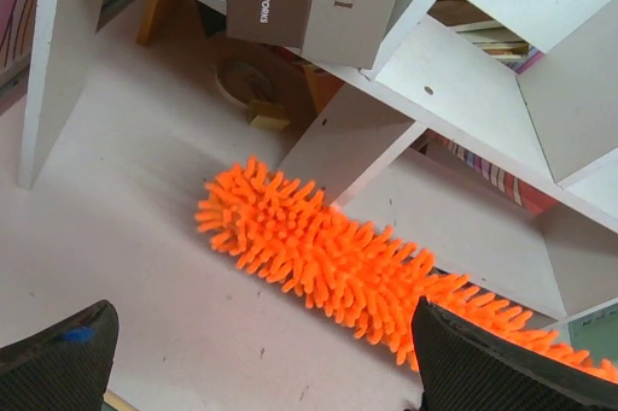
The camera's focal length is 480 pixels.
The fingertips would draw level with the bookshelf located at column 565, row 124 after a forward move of 9 inches.
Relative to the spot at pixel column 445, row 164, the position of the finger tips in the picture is lower.
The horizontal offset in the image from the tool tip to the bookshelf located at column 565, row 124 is 9 inches to the right.
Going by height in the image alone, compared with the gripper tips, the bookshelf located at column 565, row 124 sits higher.
